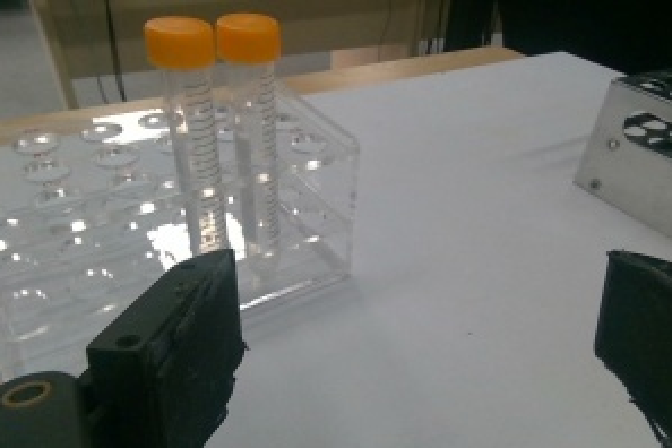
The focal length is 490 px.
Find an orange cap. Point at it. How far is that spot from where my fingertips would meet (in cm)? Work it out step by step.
Where the fingertips would meet: at (411, 280), depth ≈ 11.2 cm
Orange cap: at (250, 41), depth ≈ 16.1 cm
Ahead = object depth - fingertip depth = 16.1 - 11.2 = 4.9 cm
Right of the fingertips ≈ -4.9 cm
Down from the fingertips ≈ -7.8 cm
Total distance = √(ahead² + right² + down²) = √(4.9² + (-4.9)² + (-7.8)²) = 10.4 cm
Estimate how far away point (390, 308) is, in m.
0.239
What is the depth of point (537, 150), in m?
0.385
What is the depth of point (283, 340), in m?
0.219
